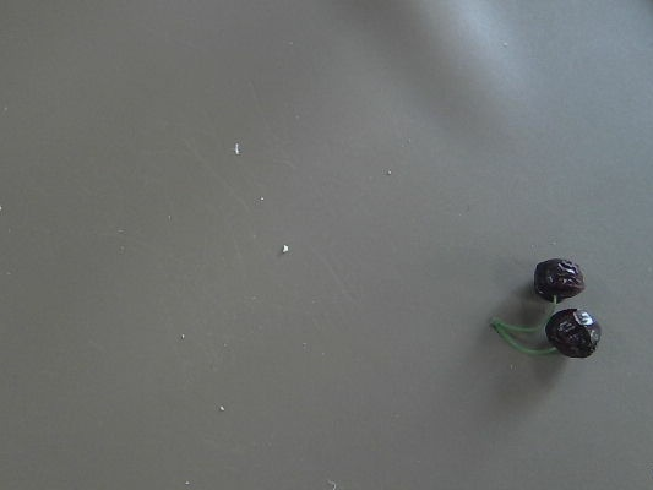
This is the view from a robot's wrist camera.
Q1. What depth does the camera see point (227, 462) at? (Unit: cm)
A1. 30.4

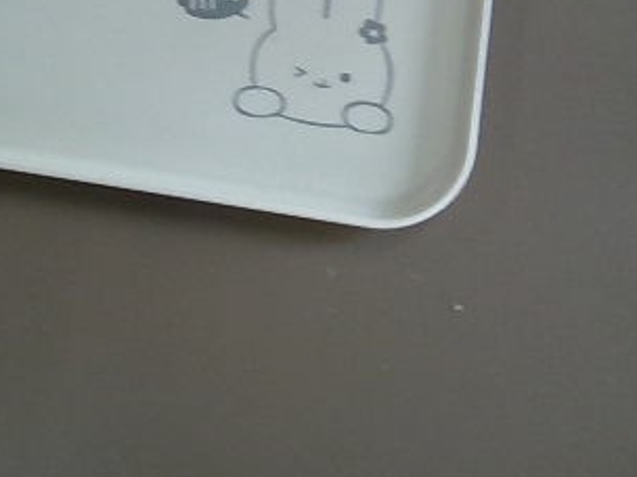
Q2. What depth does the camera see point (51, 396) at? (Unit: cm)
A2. 35.9

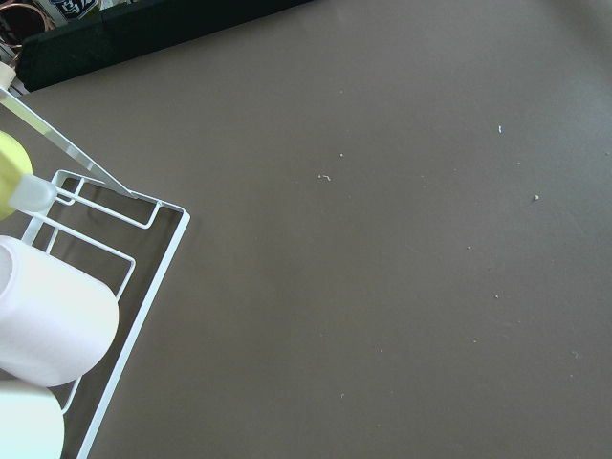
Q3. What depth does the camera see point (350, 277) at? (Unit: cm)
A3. 37.4

